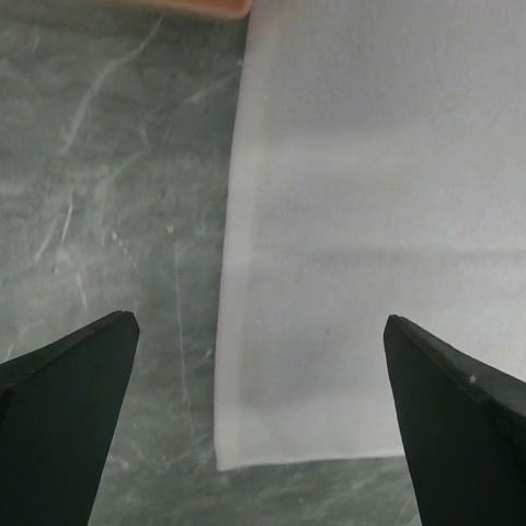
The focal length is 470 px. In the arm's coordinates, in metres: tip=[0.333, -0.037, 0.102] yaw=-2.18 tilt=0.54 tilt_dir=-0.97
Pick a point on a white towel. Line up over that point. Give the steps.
White towel: pixel (487, 186)
Spot straight below the gripper: (227, 229)
Error right in the picture: about 0.142 m
Error up in the picture: about 0.017 m
Picture right, in the arm's axes = (cos(yaw), sin(yaw)) = (cos(-2.18), sin(-2.18)) = (-0.572, -0.820)
Picture up, in the arm's axes = (-sin(yaw), cos(yaw)) = (0.820, -0.572)
Move = error right * picture right + error up * picture up = 0.142 * (-0.572, -0.820) + 0.017 * (0.820, -0.572) = (-0.067, -0.126) m
Goal = tip + move = (0.333, -0.037) + (-0.067, -0.126) = (0.266, -0.163) m
Length of the move = sqrt((-0.067)^2 + (-0.126)^2) = 0.143 m
Lined up before the move (within 0.02 m)? 0.143 >= 0.02, so no
